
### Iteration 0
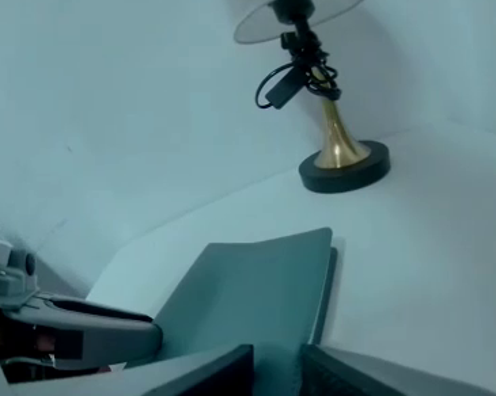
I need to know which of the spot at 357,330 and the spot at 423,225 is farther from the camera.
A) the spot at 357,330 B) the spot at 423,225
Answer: B)
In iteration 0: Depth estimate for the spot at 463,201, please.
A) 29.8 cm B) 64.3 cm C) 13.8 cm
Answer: C)

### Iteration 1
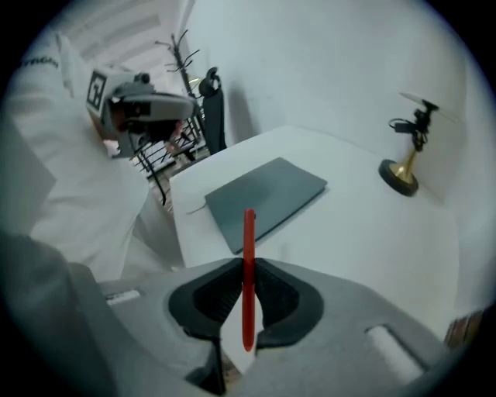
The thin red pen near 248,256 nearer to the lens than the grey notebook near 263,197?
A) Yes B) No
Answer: A)
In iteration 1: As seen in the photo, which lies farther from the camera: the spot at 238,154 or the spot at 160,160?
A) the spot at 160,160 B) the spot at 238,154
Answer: A)
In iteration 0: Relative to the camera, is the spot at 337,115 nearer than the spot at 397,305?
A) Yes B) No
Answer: B)
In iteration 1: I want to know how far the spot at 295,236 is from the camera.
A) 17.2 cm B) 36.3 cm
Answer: A)
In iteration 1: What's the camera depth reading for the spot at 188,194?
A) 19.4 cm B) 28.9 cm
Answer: B)
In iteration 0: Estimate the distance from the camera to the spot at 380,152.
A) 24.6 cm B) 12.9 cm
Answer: A)
